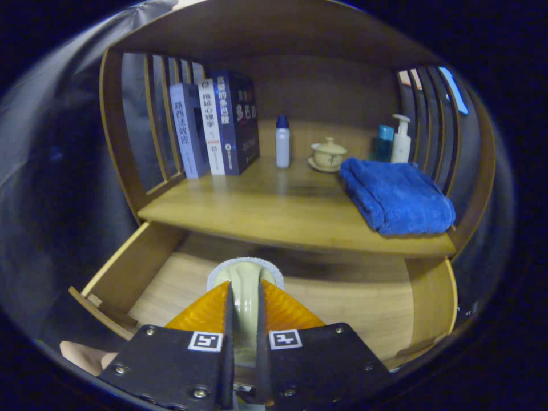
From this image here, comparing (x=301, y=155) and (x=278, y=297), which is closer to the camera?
(x=278, y=297)

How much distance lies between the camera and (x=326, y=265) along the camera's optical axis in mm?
318

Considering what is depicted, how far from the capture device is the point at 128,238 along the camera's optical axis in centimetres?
49.9

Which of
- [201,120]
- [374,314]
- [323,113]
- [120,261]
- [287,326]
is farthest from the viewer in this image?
[323,113]

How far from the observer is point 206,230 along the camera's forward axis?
0.236 metres

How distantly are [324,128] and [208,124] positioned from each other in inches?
11.43

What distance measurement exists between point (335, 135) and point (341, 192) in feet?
0.729

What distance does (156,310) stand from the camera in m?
0.213

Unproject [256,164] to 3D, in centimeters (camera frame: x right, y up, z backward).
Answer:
(-4.1, 11.8, -45.4)

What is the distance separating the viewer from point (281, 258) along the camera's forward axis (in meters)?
0.335

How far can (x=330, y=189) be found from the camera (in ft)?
1.104

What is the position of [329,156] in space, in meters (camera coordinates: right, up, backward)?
(0.118, 0.118, -0.370)

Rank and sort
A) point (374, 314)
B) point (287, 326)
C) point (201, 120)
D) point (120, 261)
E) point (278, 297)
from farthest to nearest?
point (201, 120) → point (374, 314) → point (120, 261) → point (278, 297) → point (287, 326)

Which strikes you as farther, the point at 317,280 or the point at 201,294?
the point at 317,280

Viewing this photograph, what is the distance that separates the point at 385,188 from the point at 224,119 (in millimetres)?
310

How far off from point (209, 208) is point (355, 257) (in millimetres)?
290

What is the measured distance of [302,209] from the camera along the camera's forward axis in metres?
0.273

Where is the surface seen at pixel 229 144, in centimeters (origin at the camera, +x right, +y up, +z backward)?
(-8.6, 14.4, -35.3)

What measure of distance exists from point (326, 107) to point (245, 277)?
473 mm

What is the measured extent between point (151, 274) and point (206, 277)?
0.106 metres

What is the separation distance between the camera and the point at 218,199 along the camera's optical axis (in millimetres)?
301

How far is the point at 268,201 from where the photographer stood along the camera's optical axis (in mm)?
297

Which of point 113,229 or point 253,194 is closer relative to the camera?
point 253,194
